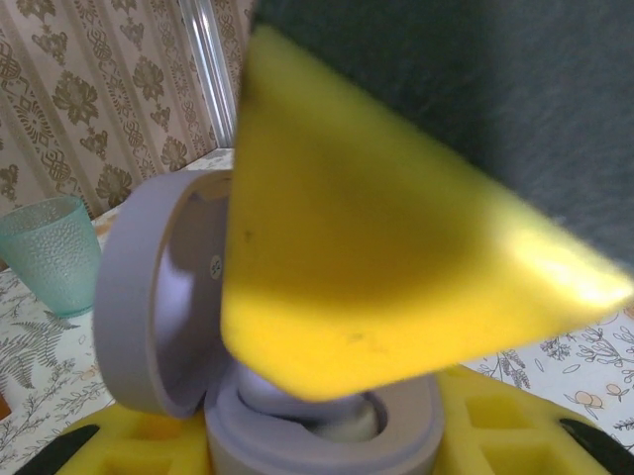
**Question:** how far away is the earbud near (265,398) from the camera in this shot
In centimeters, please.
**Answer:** 5.8

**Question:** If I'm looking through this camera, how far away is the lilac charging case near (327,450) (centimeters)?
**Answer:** 5.0

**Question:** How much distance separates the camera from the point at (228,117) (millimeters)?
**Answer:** 807

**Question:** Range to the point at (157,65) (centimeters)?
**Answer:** 66.6

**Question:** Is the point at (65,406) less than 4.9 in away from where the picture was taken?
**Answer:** no

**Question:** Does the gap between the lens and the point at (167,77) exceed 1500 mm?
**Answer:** no

